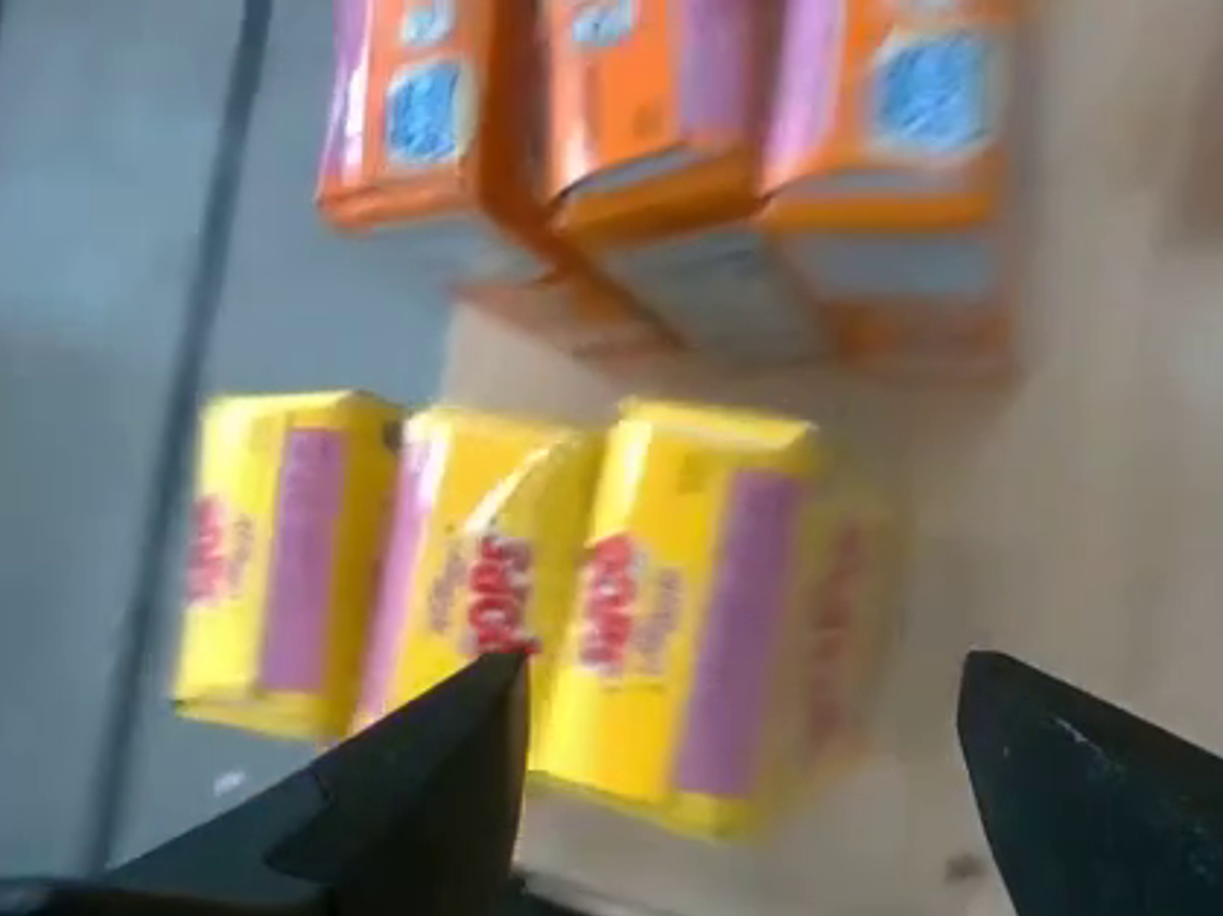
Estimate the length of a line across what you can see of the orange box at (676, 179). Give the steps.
True size ≈ 4.0 cm
Endpoints: (554, 198), (756, 167)
Size in pixels = √((756 - 554)² + (198 - 167)²) = 204 px
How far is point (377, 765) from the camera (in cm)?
7.6
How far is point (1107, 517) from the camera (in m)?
0.383
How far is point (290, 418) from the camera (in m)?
0.195
